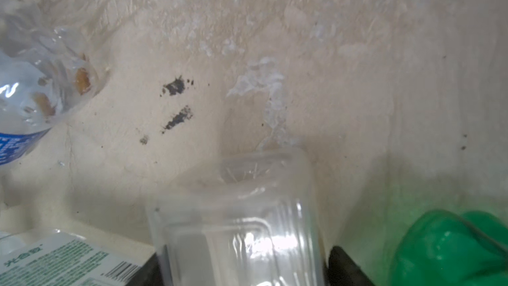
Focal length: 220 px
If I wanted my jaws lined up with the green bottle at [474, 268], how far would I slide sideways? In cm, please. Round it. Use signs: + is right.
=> +7
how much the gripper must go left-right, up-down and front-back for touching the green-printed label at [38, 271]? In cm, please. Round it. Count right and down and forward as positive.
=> [-12, +3, +2]
